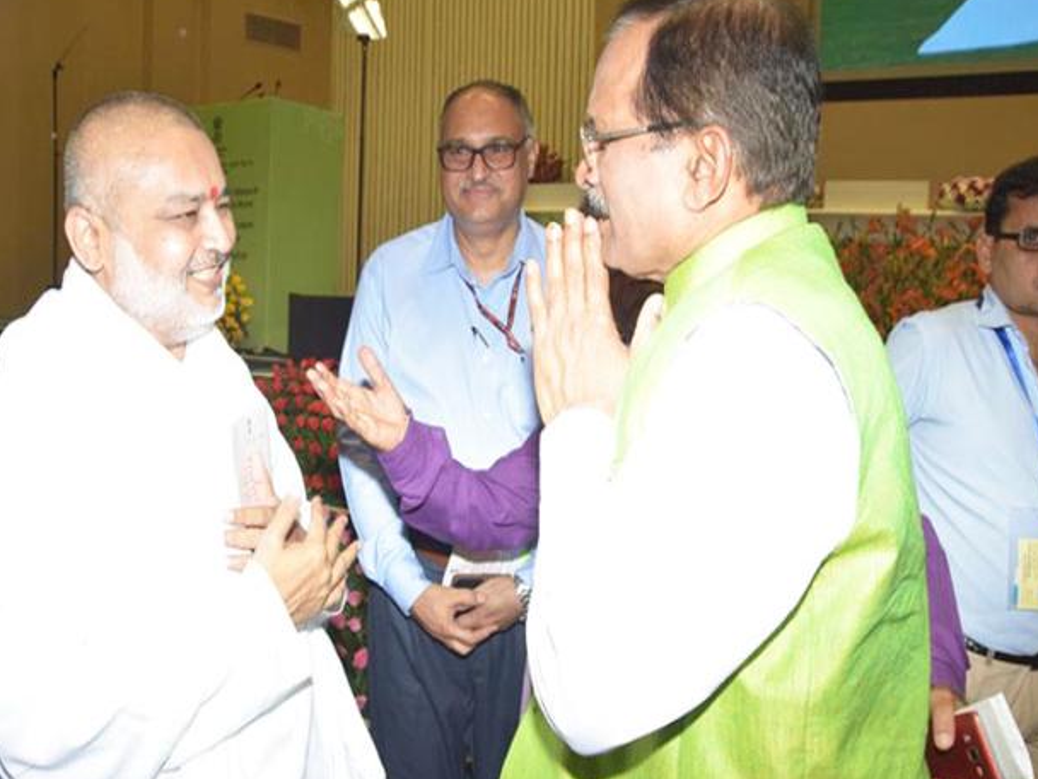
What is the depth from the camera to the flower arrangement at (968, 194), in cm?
514.8
